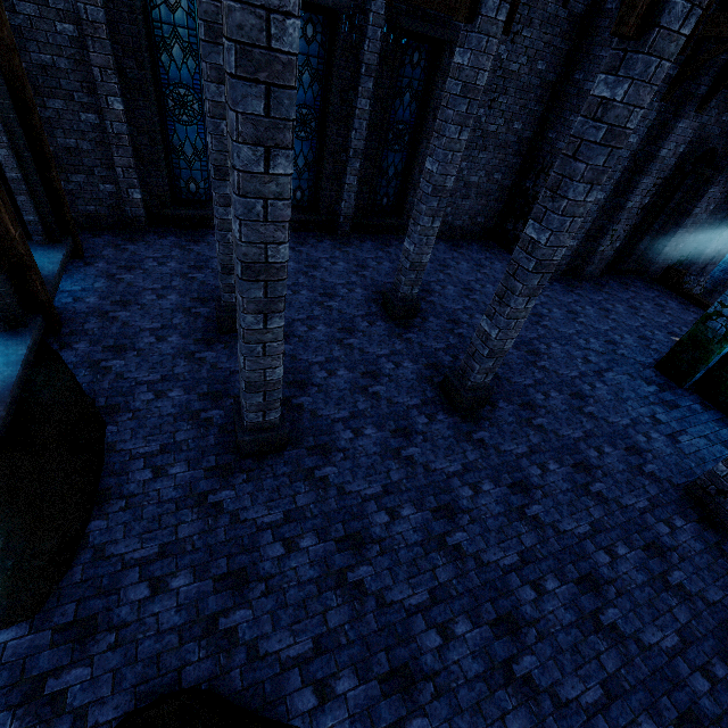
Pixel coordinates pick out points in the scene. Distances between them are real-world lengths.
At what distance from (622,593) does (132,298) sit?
10079 millimetres

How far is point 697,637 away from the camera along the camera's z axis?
189 inches

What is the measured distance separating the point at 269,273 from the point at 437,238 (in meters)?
11.5

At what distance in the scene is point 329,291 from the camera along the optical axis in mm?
9523

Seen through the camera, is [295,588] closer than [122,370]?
Yes

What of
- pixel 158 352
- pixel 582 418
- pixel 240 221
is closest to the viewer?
pixel 240 221

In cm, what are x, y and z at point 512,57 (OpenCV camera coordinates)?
(431, -890, 1056)

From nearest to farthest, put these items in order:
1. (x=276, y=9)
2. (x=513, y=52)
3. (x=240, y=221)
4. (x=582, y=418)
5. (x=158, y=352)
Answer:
1. (x=276, y=9)
2. (x=240, y=221)
3. (x=158, y=352)
4. (x=582, y=418)
5. (x=513, y=52)

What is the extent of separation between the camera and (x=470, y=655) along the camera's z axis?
417 cm

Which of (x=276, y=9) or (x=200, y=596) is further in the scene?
(x=200, y=596)

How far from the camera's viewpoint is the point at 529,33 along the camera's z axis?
1030 centimetres

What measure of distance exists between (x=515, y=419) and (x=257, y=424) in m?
4.99

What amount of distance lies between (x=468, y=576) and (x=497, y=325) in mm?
3691

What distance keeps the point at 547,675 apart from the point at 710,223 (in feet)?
59.5

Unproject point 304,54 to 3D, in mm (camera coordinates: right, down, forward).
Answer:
(-1502, -7797, 9156)

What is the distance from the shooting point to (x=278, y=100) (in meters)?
2.78

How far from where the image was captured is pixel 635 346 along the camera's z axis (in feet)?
34.3

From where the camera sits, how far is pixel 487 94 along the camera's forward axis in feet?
36.1

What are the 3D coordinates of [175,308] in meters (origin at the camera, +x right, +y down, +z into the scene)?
(-4.04, -1.19, 7.82)

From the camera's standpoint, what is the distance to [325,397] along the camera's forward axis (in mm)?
6723

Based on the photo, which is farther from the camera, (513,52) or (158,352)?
(513,52)

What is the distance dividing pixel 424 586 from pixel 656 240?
15410mm

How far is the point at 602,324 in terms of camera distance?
1107 centimetres
